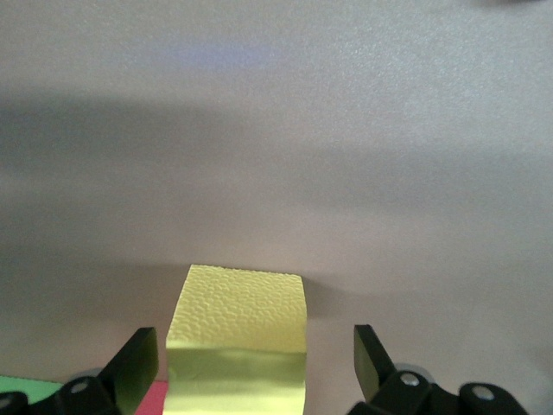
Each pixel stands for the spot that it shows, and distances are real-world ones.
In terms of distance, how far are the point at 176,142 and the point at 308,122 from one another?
6.3 centimetres

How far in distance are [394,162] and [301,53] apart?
0.068 meters

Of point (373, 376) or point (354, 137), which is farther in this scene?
point (354, 137)

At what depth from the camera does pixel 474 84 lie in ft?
0.512

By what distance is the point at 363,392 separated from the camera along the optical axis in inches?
5.18

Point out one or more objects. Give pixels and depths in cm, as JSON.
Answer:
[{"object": "yellow-green foam cube", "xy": [238, 334], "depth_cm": 13.3}]

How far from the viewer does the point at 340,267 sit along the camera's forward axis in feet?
0.602

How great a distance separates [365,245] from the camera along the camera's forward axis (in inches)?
7.09

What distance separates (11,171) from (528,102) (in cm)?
25.1

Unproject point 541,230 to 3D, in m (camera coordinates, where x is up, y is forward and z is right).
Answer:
(-0.012, 0.182, 0.145)

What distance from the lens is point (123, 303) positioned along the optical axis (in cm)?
18.4

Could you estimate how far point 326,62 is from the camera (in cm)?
15.0

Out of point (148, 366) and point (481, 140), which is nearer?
point (148, 366)

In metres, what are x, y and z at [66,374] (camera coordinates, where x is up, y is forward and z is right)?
(-0.099, 0.197, -0.126)

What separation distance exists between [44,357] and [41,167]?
4.48 inches

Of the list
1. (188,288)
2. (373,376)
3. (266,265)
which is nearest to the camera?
(373,376)

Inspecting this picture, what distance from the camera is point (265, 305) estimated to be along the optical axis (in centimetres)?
15.3

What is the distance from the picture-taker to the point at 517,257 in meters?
0.187
